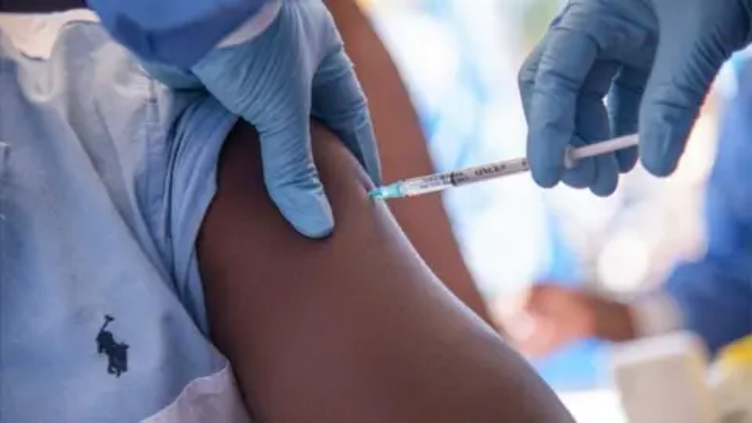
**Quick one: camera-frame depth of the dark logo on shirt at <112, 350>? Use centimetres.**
82.4 centimetres

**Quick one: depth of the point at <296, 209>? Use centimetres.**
86.7 centimetres

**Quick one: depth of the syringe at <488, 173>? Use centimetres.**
86.9 centimetres

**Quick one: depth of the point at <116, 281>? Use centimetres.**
83.9 centimetres

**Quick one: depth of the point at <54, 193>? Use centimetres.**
85.7 centimetres

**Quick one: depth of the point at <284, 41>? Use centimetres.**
85.1 centimetres

